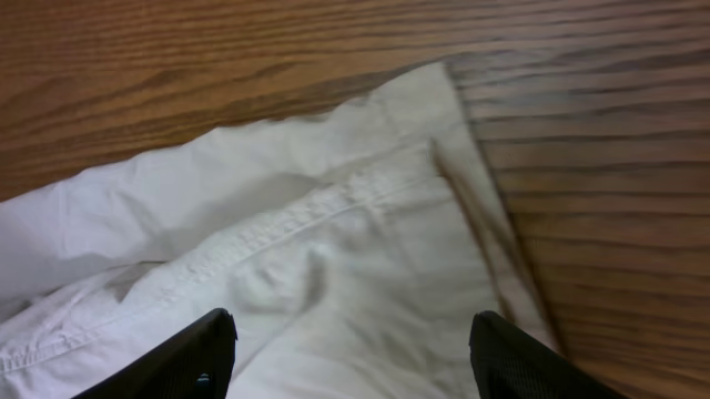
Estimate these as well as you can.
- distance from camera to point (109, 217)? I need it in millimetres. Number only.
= 229
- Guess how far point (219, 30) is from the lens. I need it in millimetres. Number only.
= 190
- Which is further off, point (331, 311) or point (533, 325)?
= point (331, 311)
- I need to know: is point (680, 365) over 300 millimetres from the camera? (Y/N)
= N
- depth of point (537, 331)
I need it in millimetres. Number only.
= 150
